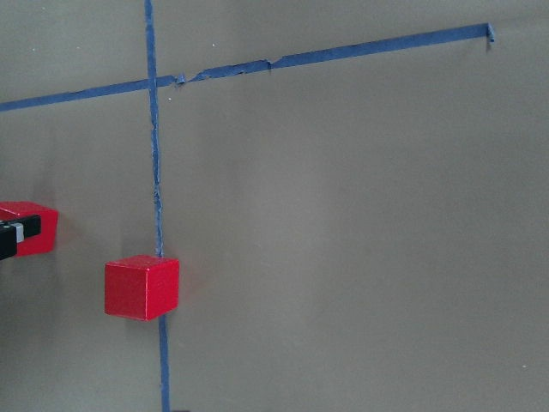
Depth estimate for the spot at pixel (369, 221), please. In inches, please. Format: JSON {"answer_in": 13.4}
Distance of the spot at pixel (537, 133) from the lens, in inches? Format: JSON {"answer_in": 11.7}
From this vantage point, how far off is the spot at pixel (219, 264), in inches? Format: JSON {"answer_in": 15.3}
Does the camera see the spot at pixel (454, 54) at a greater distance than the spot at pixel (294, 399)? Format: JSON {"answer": false}
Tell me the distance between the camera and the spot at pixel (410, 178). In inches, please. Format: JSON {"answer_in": 12.9}
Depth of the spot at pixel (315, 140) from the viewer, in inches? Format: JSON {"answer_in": 13.9}
